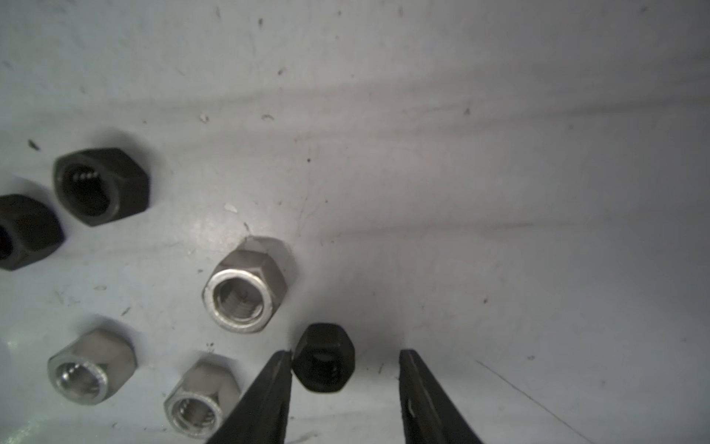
Operator: Kindly provide the distance between the tabletop at (480, 154) and the black nut at (324, 357).
Robot: 8.3 cm
Operator: What would you say the width of the black nut at (324, 357) is?
Robot: 2.2 cm
